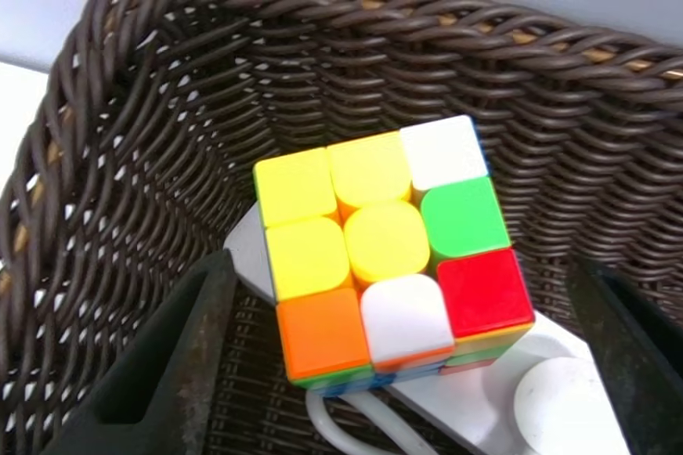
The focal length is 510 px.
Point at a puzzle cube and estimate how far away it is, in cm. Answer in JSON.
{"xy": [387, 243], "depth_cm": 11.8}
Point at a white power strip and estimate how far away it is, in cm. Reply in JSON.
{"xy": [487, 407], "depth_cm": 15.5}
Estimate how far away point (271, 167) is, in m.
0.125
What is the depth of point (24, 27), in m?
0.221
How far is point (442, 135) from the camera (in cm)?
12.5
